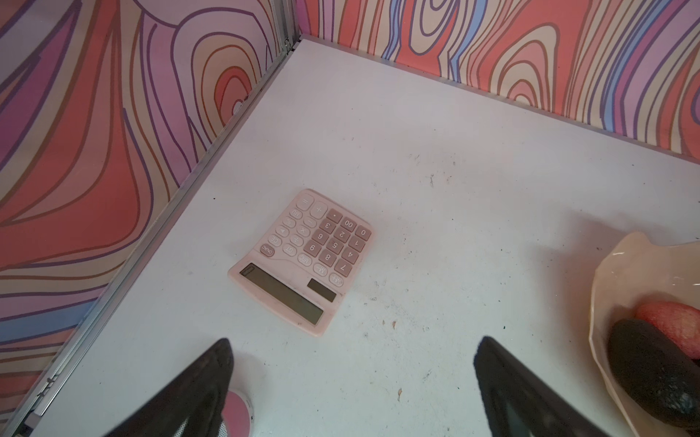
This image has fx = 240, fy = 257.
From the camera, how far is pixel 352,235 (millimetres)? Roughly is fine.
313
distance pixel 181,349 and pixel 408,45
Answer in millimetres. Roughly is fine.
566
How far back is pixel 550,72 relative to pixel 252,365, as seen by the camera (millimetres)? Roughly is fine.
160
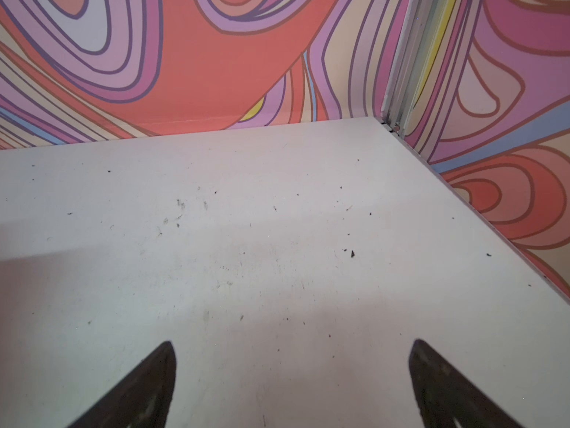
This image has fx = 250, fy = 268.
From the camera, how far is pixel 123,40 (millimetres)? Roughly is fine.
332
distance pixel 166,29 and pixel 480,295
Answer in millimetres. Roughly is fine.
451
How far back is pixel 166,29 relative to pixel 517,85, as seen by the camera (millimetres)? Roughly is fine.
75
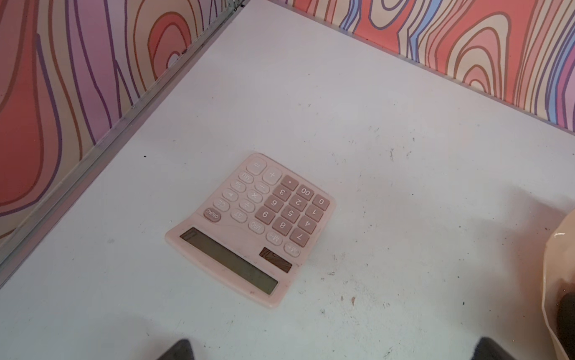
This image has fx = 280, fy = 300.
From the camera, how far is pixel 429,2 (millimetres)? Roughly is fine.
453
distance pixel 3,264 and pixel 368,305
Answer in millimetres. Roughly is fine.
374
